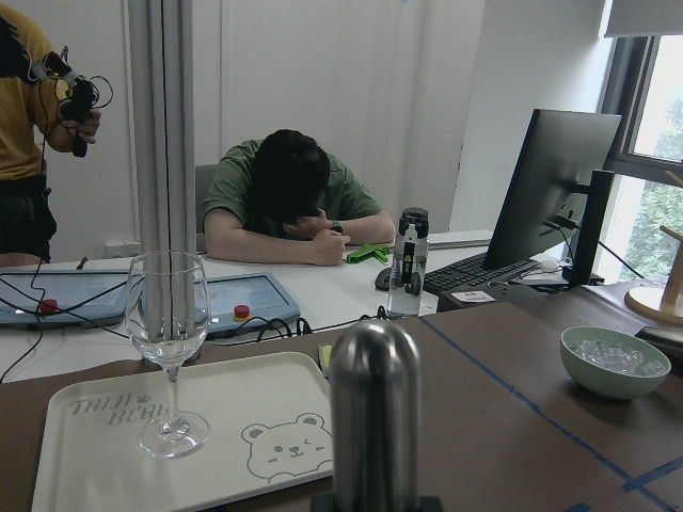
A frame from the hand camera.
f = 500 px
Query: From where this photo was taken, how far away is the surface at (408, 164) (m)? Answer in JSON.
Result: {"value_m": 2.61}
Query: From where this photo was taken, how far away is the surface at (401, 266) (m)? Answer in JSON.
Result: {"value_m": 1.00}
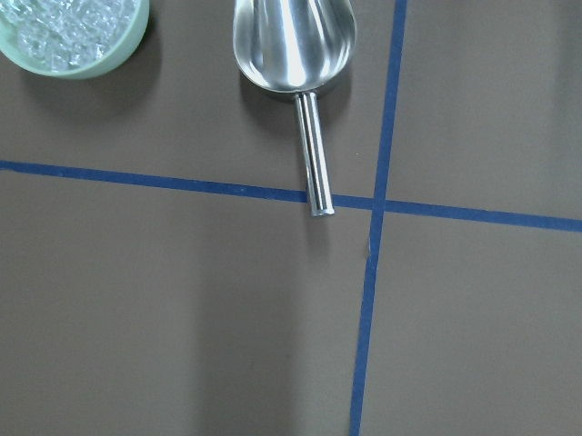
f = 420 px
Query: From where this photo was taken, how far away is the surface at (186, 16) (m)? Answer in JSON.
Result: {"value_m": 0.37}
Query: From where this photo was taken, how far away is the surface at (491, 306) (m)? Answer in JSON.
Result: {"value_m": 0.35}
